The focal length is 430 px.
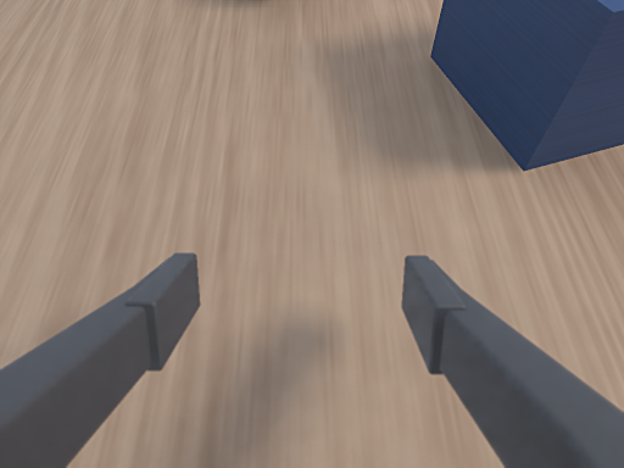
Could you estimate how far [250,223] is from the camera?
0.645 ft

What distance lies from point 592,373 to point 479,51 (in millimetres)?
159

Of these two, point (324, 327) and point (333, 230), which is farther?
point (333, 230)

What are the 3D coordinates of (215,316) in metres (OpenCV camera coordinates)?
(-0.039, 0.033, 0.171)

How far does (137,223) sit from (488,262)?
0.158m

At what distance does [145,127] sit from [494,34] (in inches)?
7.33

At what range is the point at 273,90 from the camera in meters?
0.251

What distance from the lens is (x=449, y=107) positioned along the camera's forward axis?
0.786 feet

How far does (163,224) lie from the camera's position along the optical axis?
0.647 ft

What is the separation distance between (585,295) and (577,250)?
0.022 metres

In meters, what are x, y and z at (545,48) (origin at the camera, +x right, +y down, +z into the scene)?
(0.098, -0.078, 0.178)

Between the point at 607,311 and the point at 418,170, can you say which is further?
the point at 418,170

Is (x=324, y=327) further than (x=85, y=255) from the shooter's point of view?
No

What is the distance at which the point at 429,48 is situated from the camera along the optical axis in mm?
273

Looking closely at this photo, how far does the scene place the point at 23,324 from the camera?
17.1 cm

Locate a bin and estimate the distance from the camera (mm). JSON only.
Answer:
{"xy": [538, 72], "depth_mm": 186}

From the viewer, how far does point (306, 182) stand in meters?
0.210

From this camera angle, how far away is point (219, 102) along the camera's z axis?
24.6cm
